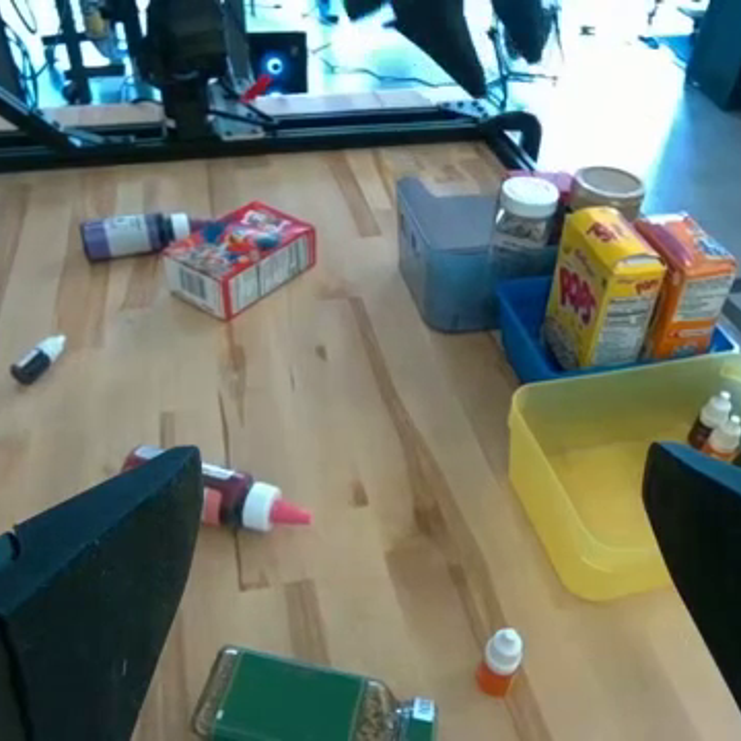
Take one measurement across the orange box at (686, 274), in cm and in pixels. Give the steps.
Real span ≈ 9.7 cm
Endpoints: (683, 216), (692, 355)
Apparent span = √((692 − 683)² + (355 − 216)²) = 139 px
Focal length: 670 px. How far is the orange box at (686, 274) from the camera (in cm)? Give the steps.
Depth = focal length × real span / apparent span = 670 × 9.7 / 139 = 46.8 cm
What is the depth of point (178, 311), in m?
0.568
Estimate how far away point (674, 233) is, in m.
0.449
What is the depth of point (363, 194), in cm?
73.6
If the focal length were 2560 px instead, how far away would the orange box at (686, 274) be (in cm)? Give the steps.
Depth = focal length × real span / apparent span = 2560 × 9.7 / 139 = 178.6 cm
